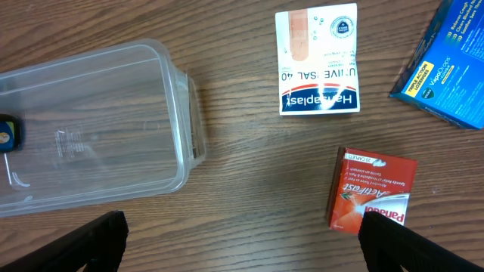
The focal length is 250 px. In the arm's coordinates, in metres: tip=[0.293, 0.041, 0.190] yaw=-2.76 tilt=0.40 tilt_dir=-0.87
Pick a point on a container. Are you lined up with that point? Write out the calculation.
Container: at (103, 104)
Going straight down, the gripper lands at: (262, 156)
Offset right in the image ~ -0.213 m
Offset up in the image ~ 0.063 m
Image right, in the arm's axes = (cos(yaw), sin(yaw)) = (cos(-2.76), sin(-2.76)) = (-0.928, -0.372)
Image up, in the arm's axes = (-sin(yaw), cos(yaw)) = (0.372, -0.928)
Move = offset right * image right + offset up * image up = -0.213 * (-0.928, -0.372) + 0.063 * (0.372, -0.928) = (0.221, 0.021) m
Target = tip + move = (0.293, 0.041) + (0.221, 0.021) = (0.514, 0.062) m
Distance to move = sqrt(0.221**2 + 0.021**2) = 0.222 m
Lined up (within 0.02 m)? 0.222 >= 0.02, so no
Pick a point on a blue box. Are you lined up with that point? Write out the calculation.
Blue box: at (439, 85)
Going straight down, the gripper lands at: (262, 156)
Offset right in the image ~ 0.170 m
Offset up in the image ~ 0.077 m
Image right, in the arm's axes = (cos(yaw), sin(yaw)) = (cos(-2.76), sin(-2.76)) = (-0.928, -0.372)
Image up, in the arm's axes = (-sin(yaw), cos(yaw)) = (0.372, -0.928)
Move = offset right * image right + offset up * image up = 0.170 * (-0.928, -0.372) + 0.077 * (0.372, -0.928) = (-0.129, -0.135) m
Target = tip + move = (0.293, 0.041) + (-0.129, -0.135) = (0.164, -0.094) m
Distance to move = sqrt((-0.129)**2 + (-0.135)**2) = 0.187 m
Lined up (within 0.02 m)? 0.187 >= 0.02, so no
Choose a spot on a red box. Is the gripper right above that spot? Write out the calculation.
Red box: at (373, 176)
Going straight down, the gripper lands at: (262, 156)
Offset right in the image ~ 0.113 m
Offset up in the image ~ -0.013 m
Image right, in the arm's axes = (cos(yaw), sin(yaw)) = (cos(-2.76), sin(-2.76)) = (-0.928, -0.372)
Image up, in the arm's axes = (-sin(yaw), cos(yaw)) = (0.372, -0.928)
Move = offset right * image right + offset up * image up = 0.113 * (-0.928, -0.372) + (-0.013) * (0.372, -0.928) = (-0.110, -0.030) m
Target = tip + move = (0.293, 0.041) + (-0.110, -0.030) = (0.183, 0.011) m
Distance to move = sqrt((-0.110)**2 + (-0.030)**2) = 0.114 m
Lined up (within 0.02 m)? 0.114 >= 0.02, so no
